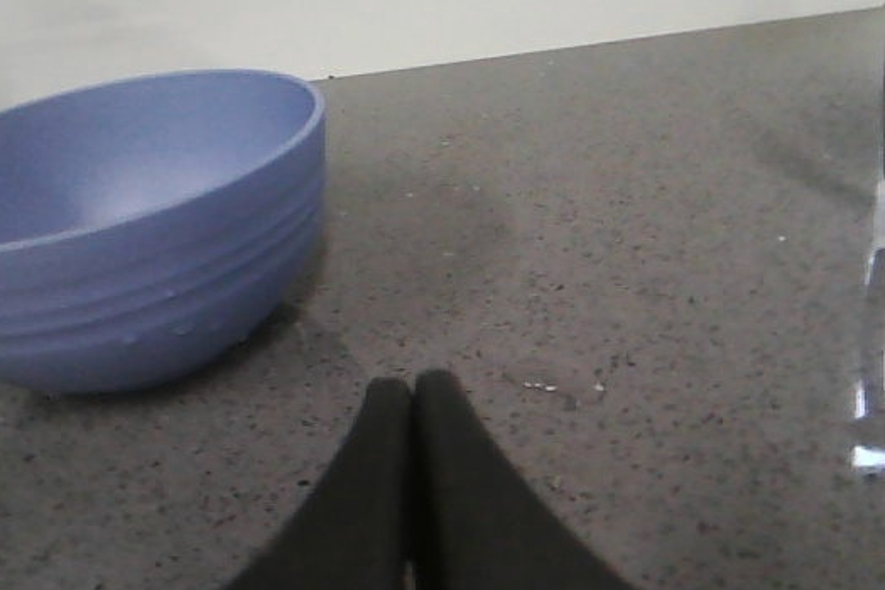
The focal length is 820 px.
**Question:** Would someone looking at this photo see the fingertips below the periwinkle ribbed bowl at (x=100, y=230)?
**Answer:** yes

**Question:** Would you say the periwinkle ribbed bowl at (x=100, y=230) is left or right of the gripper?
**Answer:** left

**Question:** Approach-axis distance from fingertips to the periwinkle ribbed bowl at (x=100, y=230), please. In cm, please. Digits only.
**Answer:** 8.7

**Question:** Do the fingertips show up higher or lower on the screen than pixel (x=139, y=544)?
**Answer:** higher

